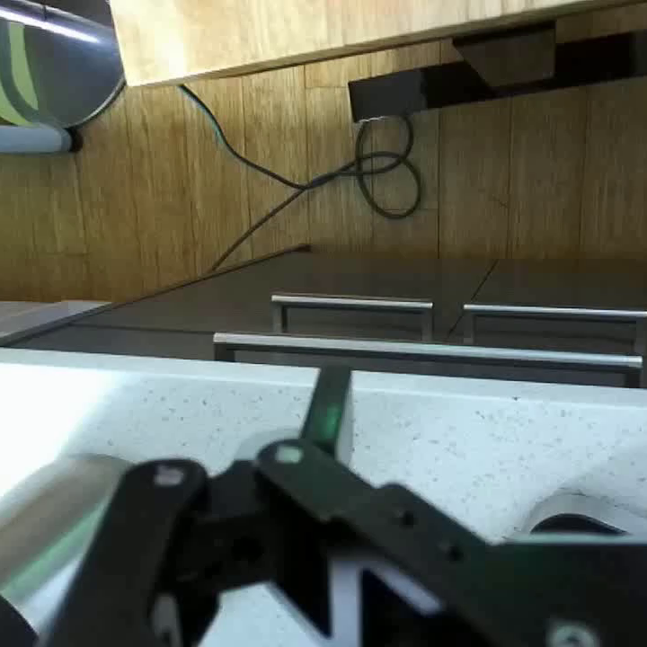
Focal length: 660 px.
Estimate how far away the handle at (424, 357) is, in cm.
50.1
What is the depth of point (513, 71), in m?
1.091
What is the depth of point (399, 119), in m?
1.321
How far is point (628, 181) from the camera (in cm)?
125.0
